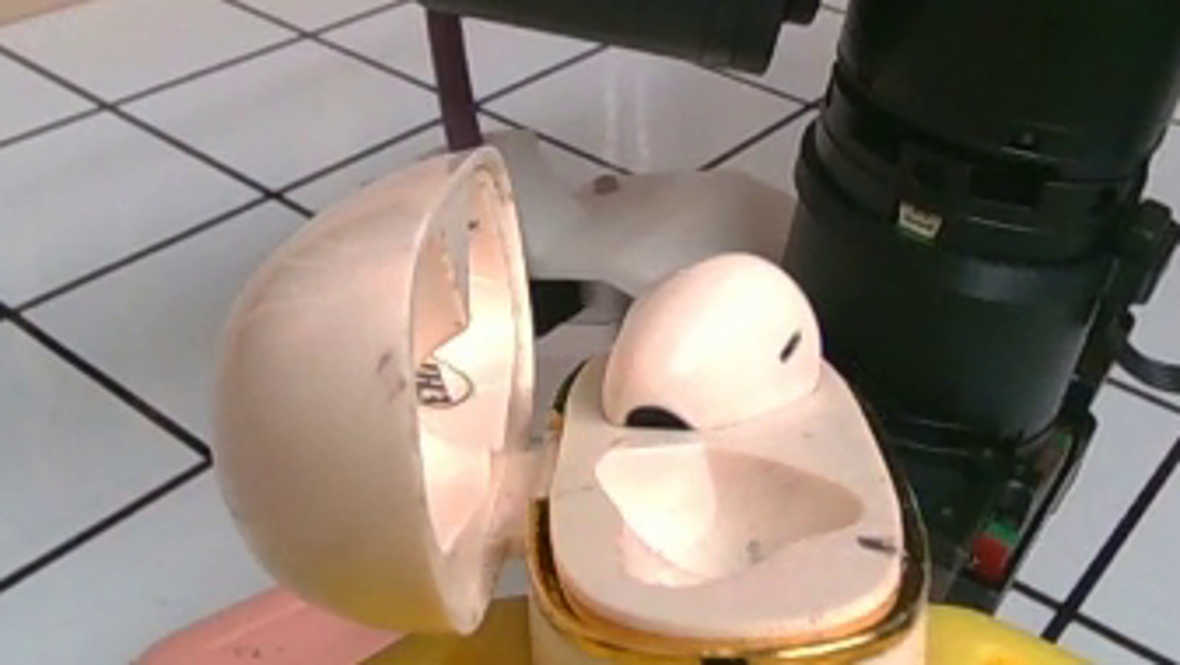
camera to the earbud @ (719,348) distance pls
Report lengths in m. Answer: Around 0.094 m.
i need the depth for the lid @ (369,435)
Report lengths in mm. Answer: It's roughly 67 mm from the lens.
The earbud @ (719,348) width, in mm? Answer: 15 mm or so.
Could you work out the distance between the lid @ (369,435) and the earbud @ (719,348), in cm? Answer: 3.2 cm or so.
